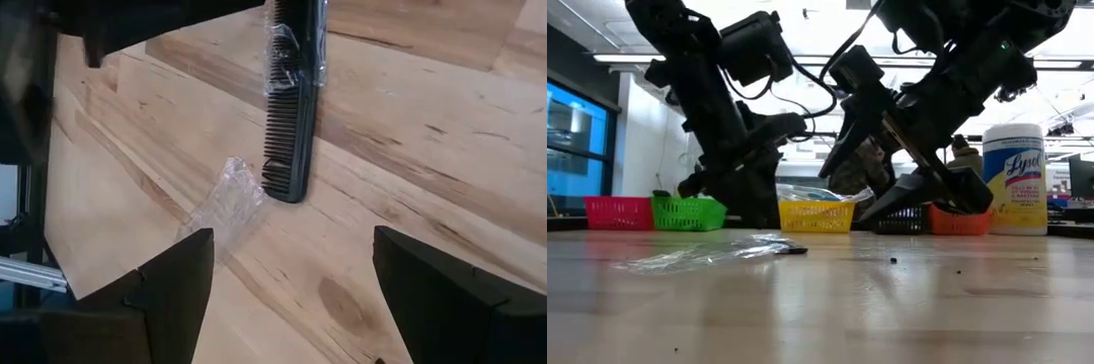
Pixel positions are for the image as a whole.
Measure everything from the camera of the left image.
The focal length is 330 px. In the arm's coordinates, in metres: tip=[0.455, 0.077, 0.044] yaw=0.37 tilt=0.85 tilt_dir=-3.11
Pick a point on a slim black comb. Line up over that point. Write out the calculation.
Slim black comb: pixel (291, 101)
Where the gripper would land: (368, 219)
Offset right in the image ≈ -0.041 m
Offset up in the image ≈ 0.052 m
Image right, in the arm's axes = (cos(yaw), sin(yaw)) = (cos(0.37), sin(0.37)) = (0.932, 0.362)
Image up, in the arm's axes = (-sin(yaw), cos(yaw)) = (-0.362, 0.932)
Move = offset right × image right + offset up × image up = -0.041 × (0.932, 0.362) + 0.052 × (-0.362, 0.932) = (-0.057, 0.034) m
Goal = tip + move = (0.455, 0.077) + (-0.057, 0.034) = (0.398, 0.111) m
Length of the move = √((-0.057)² + 0.034²) = 0.066 m
Lined up already (within 0.02 m)? 0.066 ≥ 0.02, so no
